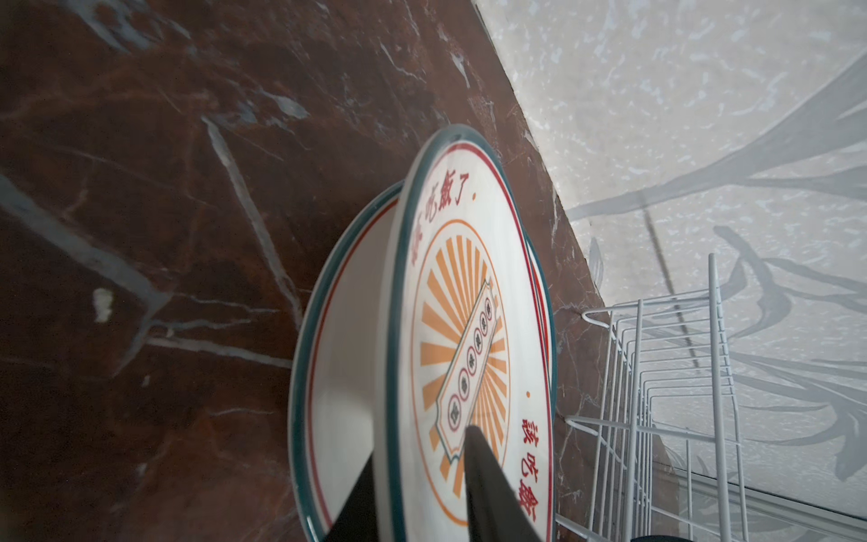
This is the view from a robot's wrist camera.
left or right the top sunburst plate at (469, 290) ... right
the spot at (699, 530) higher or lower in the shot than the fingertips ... lower
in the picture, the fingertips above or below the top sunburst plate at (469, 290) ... below
